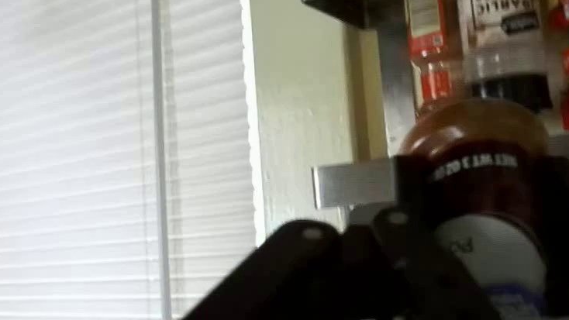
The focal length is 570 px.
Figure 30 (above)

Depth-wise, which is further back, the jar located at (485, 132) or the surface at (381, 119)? The surface at (381, 119).
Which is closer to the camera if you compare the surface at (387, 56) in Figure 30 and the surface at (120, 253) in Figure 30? The surface at (387, 56) in Figure 30.
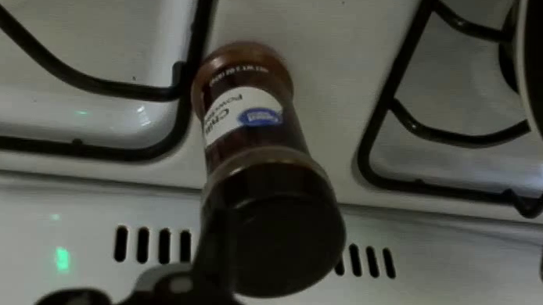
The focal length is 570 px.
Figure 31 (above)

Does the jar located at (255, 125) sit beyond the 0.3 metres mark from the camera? No.
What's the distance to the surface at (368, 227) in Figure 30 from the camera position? Roughly 0.130 metres.
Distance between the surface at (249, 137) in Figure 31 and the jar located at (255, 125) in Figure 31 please Roughly 0.007 metres.
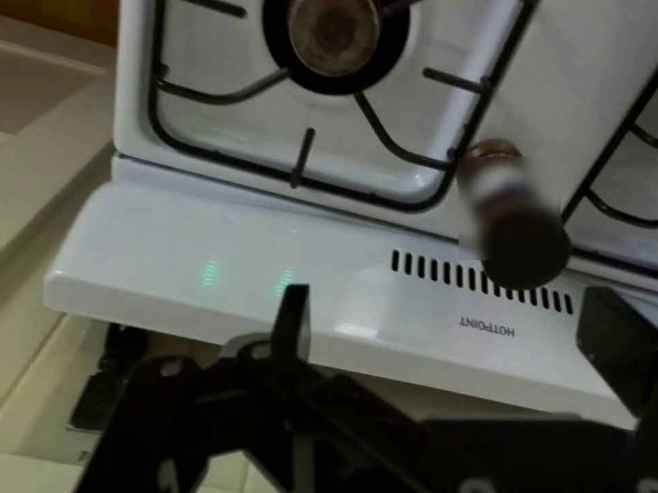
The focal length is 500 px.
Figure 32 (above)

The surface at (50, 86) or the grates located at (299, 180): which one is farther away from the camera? The surface at (50, 86).
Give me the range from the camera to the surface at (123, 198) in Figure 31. Roughly 0.308 metres.
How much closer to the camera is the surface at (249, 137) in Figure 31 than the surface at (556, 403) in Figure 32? 0.170 metres.
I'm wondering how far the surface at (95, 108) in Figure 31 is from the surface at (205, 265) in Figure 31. Roughly 0.195 metres.
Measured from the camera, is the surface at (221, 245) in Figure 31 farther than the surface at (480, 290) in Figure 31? No.
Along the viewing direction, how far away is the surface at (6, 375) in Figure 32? Roughly 0.375 metres.
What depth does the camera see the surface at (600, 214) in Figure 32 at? Roughly 0.404 metres.
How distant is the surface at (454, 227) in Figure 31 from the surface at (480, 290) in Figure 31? Roughly 0.043 metres.
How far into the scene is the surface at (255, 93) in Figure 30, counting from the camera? Roughly 0.448 metres.
